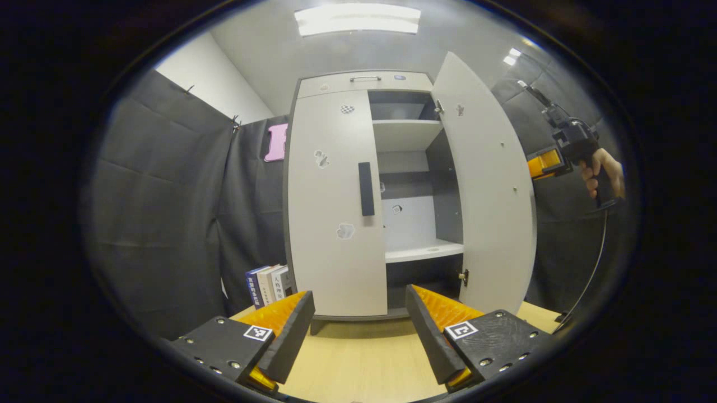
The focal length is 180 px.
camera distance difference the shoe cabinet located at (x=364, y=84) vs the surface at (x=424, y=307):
17 inches
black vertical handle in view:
Y
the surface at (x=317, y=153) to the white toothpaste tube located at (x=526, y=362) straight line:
no white toothpaste tube in this image
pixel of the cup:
can't see any cup
